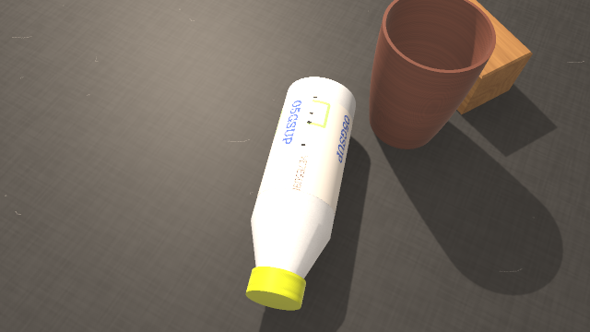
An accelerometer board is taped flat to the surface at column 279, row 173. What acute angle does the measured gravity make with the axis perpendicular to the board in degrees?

31 degrees

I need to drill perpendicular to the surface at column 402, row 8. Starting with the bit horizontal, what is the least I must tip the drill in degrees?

0 degrees

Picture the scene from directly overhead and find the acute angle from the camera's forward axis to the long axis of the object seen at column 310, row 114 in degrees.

8 degrees

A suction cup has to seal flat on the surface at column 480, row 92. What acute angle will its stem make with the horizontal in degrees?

0 degrees

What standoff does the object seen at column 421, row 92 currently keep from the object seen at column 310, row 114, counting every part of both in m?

0.010 metres

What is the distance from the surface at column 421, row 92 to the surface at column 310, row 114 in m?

0.065 metres

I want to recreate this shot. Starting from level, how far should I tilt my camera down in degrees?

60 degrees

